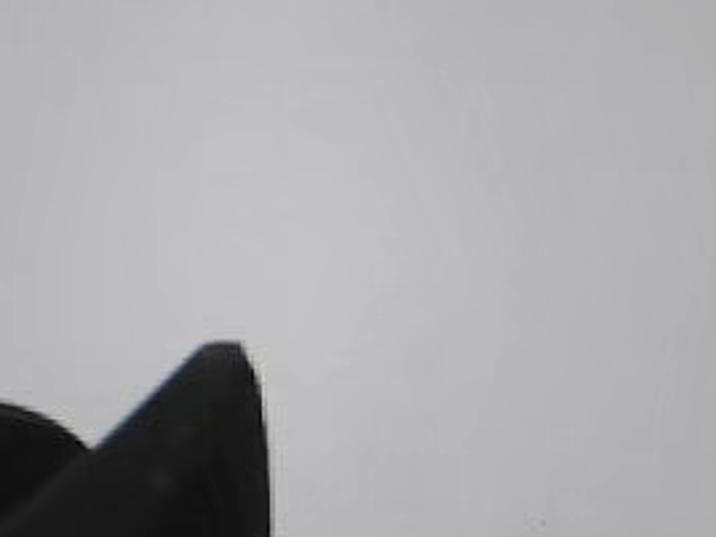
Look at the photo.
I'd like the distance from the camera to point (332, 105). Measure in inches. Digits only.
14.9
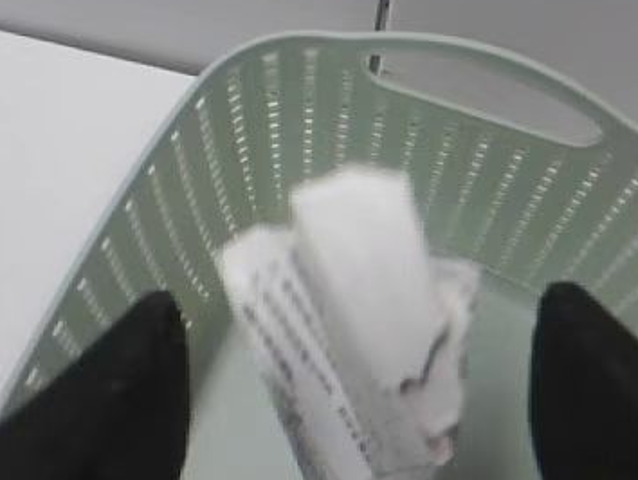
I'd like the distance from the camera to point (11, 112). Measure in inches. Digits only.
12.4
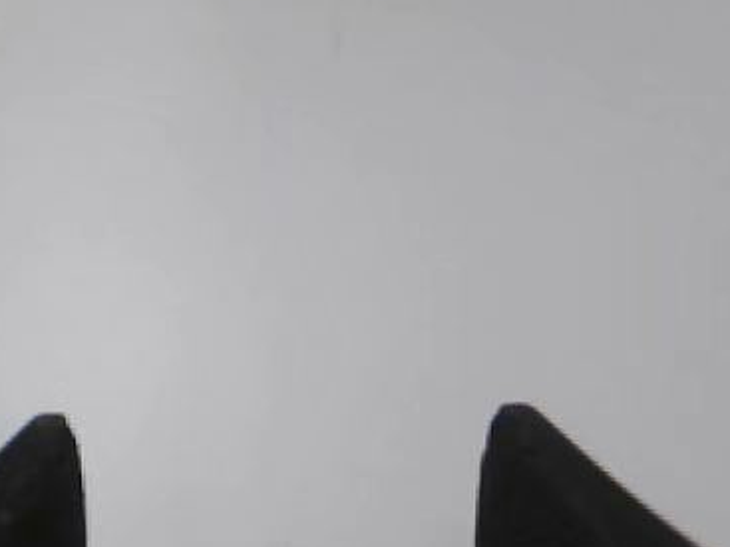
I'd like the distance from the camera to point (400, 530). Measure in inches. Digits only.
12.8
